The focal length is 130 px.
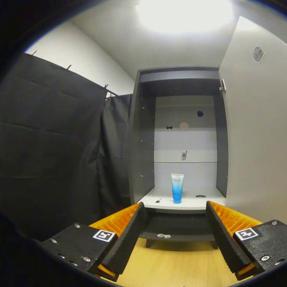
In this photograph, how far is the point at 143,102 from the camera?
56.2 centimetres

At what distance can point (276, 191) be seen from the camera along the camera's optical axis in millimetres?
113

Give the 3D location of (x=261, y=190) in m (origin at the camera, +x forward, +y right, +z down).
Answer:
(0.162, 0.224, 0.108)

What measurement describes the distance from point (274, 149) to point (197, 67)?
0.490 m

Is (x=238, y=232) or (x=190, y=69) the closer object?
(x=238, y=232)

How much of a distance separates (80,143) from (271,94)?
1206mm

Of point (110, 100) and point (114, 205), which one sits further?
point (110, 100)

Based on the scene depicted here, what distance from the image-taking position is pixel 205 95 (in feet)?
2.142

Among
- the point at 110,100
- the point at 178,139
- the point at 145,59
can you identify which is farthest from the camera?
the point at 145,59

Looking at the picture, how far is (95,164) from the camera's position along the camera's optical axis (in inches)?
43.74

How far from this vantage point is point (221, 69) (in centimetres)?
36.9

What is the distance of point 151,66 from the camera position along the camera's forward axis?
2.062 meters

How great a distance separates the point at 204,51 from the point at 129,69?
1.428 metres

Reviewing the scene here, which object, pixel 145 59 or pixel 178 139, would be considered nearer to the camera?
pixel 178 139

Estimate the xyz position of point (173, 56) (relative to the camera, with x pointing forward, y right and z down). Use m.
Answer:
(1.698, 0.380, -1.698)

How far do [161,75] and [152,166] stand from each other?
0.506 m

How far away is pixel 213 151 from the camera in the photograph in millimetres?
613

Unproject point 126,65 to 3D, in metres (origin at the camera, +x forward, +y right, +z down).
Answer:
(2.045, -0.427, -1.672)

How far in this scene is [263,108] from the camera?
0.538 ft

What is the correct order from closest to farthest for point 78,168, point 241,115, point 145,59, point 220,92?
point 241,115 → point 220,92 → point 78,168 → point 145,59

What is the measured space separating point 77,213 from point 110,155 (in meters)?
0.671

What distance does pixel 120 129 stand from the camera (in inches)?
48.24

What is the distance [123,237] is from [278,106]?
28.3cm
